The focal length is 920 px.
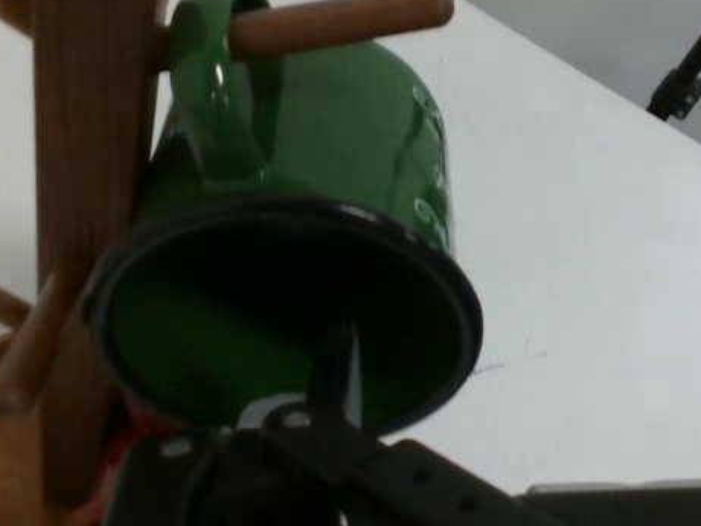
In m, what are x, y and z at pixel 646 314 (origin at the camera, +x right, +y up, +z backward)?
(0.176, -0.031, -0.542)

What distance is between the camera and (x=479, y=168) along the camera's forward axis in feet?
1.880

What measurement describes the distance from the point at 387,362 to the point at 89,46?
0.114 meters

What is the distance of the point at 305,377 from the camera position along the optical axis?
0.256m

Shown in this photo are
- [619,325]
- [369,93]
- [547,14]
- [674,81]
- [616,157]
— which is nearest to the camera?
[369,93]

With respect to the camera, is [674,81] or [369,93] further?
[674,81]

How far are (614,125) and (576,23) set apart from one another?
50.6 cm

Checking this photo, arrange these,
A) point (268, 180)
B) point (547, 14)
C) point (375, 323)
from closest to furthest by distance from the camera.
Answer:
point (268, 180) < point (375, 323) < point (547, 14)

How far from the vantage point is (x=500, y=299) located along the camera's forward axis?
0.520 meters

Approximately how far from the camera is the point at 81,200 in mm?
221

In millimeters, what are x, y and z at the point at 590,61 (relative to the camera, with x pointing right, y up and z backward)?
(296, 249, -1120)

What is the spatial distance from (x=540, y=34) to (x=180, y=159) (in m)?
0.989

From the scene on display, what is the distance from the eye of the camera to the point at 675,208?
1.963 ft

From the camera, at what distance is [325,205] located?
0.598ft

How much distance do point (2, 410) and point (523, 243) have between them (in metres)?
0.404

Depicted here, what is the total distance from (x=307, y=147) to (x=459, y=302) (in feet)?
0.155

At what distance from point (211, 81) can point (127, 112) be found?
0.086ft

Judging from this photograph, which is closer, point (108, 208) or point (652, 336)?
point (108, 208)

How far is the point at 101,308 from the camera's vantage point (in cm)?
20.4

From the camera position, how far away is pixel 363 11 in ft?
0.590

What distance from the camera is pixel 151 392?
0.756ft

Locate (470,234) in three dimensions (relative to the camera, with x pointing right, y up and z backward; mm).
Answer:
(71, 17, -540)
